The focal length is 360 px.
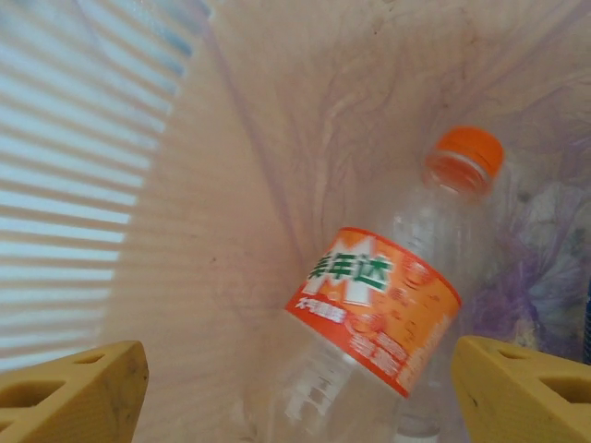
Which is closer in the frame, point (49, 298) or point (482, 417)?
point (482, 417)

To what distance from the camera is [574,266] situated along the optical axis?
213mm

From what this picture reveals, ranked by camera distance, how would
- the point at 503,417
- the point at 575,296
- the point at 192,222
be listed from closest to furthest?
the point at 503,417
the point at 575,296
the point at 192,222

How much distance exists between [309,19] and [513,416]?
1.025ft

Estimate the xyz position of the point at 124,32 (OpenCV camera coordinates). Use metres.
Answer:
(-0.113, -0.127, 0.242)

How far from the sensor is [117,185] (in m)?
0.256

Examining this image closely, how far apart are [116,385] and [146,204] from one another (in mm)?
219

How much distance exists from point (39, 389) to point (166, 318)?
0.811 feet

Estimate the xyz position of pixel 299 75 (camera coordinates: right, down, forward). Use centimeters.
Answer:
(0.7, -12.5, 30.9)

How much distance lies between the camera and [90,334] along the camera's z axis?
0.829 ft

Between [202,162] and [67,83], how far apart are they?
0.389 ft

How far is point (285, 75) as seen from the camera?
313 mm

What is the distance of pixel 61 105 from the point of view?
213mm

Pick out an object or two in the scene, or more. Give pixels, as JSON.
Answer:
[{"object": "bin", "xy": [232, 185]}, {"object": "orange-labelled bottle", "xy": [379, 305]}]

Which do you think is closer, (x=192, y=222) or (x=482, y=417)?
(x=482, y=417)

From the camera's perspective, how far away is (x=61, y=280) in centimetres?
22.9

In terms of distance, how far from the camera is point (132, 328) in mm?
281

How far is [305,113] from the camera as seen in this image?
30.5cm
